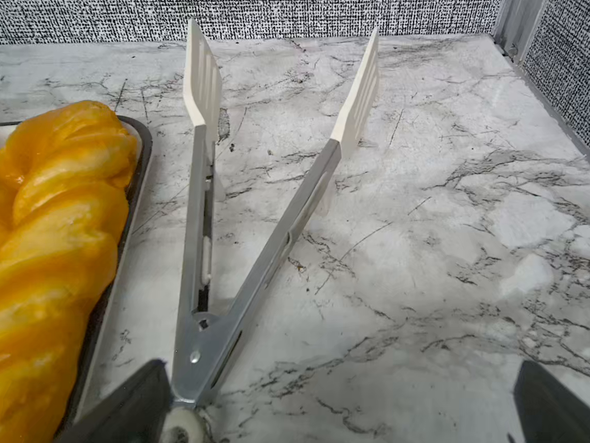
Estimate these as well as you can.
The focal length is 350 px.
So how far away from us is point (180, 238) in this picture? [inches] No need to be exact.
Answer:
9 inches
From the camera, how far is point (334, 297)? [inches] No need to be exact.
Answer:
8 inches
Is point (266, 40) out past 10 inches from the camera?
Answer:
yes
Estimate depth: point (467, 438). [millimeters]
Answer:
153 millimeters
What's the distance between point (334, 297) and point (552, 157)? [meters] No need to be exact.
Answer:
0.21 meters
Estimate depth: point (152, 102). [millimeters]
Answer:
323 millimeters
